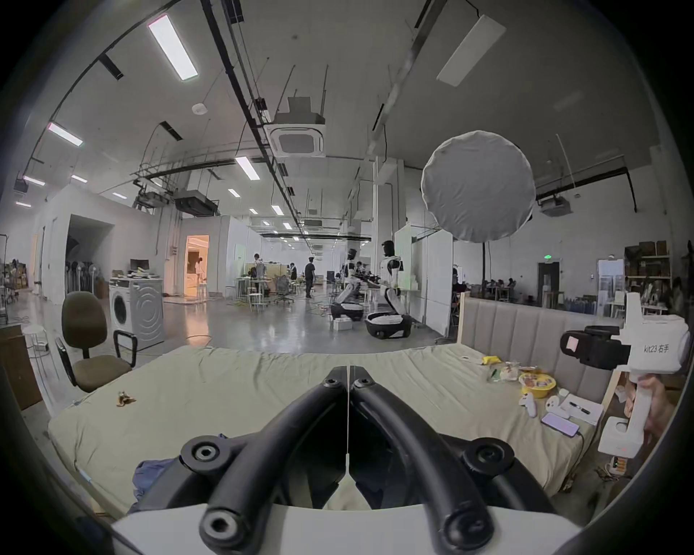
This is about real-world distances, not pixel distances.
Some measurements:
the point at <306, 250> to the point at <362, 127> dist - 481.0 cm
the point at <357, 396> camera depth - 8.6 cm
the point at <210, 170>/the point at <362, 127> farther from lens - the point at <210, 170>
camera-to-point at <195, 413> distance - 46.9 cm
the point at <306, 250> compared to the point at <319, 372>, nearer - the point at <319, 372>
